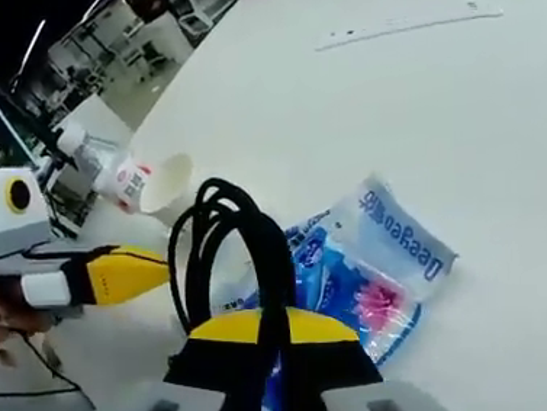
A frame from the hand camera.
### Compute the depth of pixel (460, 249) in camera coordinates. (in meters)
0.185

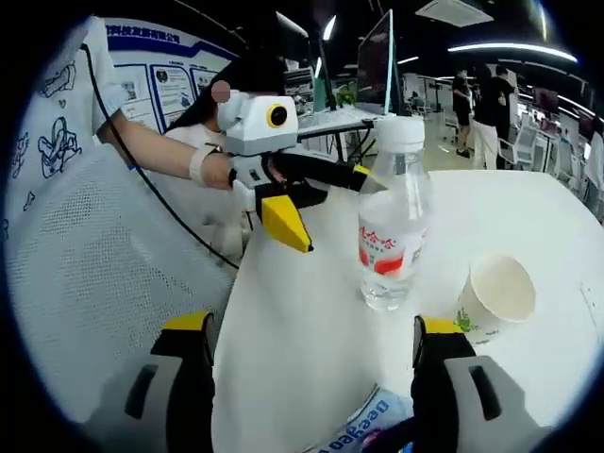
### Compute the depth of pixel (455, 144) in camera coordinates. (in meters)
2.981

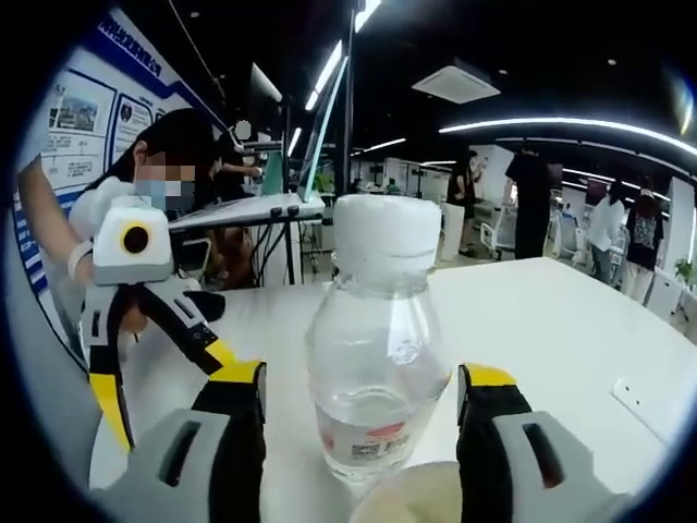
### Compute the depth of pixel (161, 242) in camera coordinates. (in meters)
0.135

